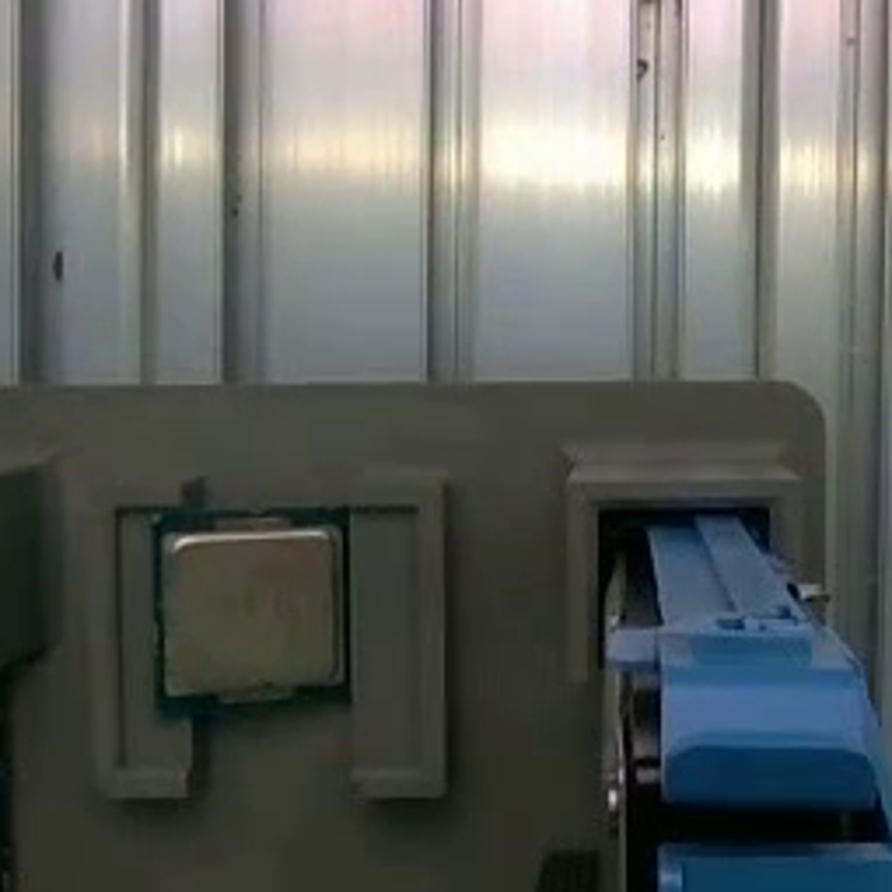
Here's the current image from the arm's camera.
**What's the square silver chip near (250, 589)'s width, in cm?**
Around 3.2 centimeters, I'd say.

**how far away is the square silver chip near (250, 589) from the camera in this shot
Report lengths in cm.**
Roughly 25.3 centimeters from the viewpoint.

